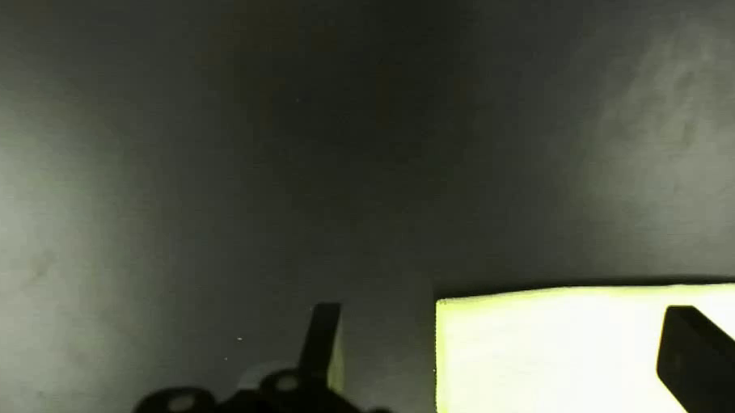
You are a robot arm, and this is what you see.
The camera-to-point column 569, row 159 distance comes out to three hundred seventy-four millimetres.
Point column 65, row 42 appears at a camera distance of three hundred thirty-nine millimetres.
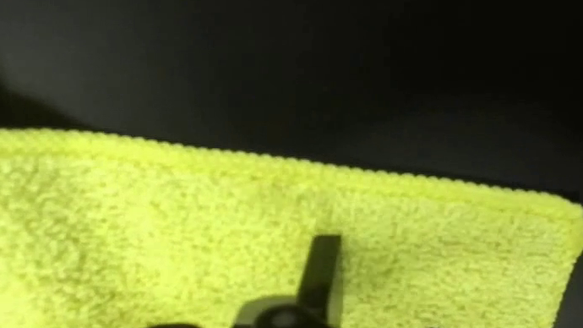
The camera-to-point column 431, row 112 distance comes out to one hundred forty-nine millimetres.
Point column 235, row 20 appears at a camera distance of one hundred forty-seven millimetres.
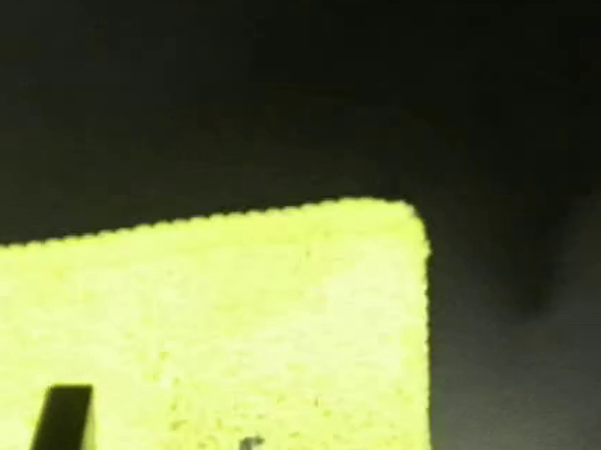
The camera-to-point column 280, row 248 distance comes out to one hundred eighty-three millimetres.
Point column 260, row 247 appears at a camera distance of one hundred eighty-two millimetres.
